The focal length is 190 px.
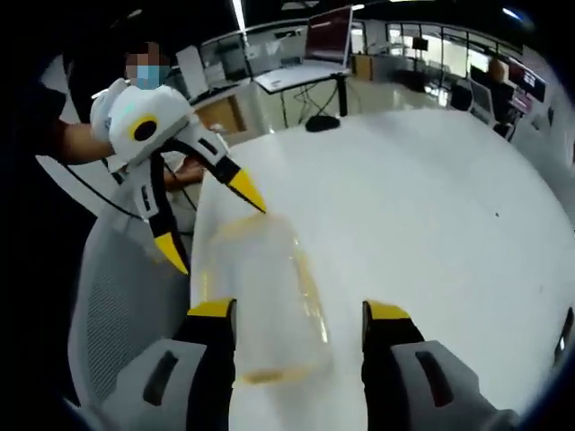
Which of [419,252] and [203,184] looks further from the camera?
[203,184]

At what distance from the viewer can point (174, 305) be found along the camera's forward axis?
0.237 m

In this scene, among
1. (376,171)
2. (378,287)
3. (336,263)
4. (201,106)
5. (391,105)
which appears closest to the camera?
(378,287)

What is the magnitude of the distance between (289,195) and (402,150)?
288 mm

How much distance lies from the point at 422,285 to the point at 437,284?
24mm

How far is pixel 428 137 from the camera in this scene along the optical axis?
40.4cm

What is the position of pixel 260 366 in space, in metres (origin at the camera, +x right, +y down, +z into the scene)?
(-0.043, 0.178, 0.174)

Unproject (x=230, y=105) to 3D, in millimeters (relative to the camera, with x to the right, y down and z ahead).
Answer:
(-635, -1098, 1542)

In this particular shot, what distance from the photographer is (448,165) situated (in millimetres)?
323

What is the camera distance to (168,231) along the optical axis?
0.516 feet

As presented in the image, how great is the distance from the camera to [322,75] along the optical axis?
1.464 feet

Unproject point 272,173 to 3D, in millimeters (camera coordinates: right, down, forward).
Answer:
(-49, -94, 394)

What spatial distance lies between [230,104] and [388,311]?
197.3cm

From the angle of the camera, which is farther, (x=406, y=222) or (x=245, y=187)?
(x=406, y=222)

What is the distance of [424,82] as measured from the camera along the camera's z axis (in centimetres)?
281.6

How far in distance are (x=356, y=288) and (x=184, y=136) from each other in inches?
10.27

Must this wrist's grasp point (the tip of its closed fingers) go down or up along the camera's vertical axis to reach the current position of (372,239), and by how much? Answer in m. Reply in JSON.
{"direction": "up", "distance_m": 0.025}

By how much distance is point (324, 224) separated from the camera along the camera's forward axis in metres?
0.288

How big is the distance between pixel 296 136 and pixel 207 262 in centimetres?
39.2

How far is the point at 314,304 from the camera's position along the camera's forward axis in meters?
0.216

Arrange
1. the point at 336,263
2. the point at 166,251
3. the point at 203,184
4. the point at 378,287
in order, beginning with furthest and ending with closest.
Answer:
the point at 203,184
the point at 336,263
the point at 378,287
the point at 166,251

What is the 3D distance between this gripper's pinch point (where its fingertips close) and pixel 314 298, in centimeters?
10.4

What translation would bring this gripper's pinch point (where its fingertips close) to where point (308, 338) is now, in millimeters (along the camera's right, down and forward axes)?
(4, 86, 62)

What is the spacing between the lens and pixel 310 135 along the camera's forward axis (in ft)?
1.567

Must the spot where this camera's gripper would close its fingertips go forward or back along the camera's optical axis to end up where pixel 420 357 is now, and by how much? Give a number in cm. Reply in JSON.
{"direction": "back", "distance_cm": 8.5}

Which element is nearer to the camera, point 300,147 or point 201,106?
point 300,147

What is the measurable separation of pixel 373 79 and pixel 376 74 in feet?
0.596
